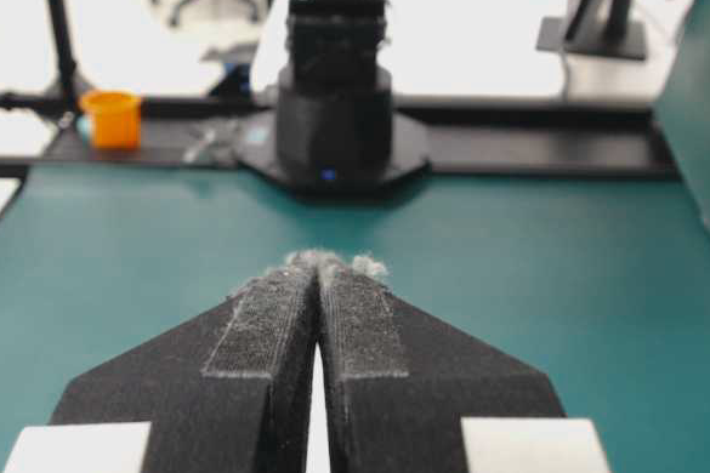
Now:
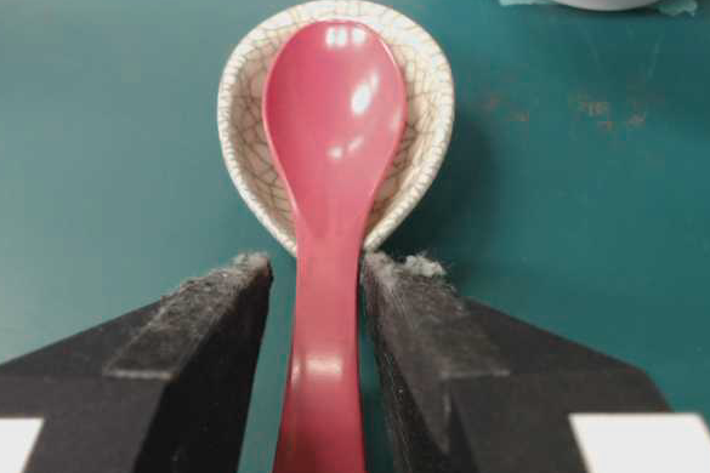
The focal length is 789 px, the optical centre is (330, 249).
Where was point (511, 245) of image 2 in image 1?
out of view
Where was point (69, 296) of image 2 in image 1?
out of view
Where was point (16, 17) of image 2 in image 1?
out of view
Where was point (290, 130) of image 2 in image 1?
out of view
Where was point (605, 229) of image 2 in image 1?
out of view
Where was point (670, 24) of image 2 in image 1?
out of view
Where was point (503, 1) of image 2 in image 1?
out of view
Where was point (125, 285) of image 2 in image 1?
out of view
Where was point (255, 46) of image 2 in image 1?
out of view
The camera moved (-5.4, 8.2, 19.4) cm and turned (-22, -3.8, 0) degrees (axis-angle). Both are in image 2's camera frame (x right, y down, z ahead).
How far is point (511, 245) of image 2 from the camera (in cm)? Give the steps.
Same point in image 1: out of view, so can't triangulate
Depth ≈ 21.5 cm
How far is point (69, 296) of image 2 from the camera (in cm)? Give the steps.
Same point in image 1: out of view, so can't triangulate
Depth ≈ 20.7 cm
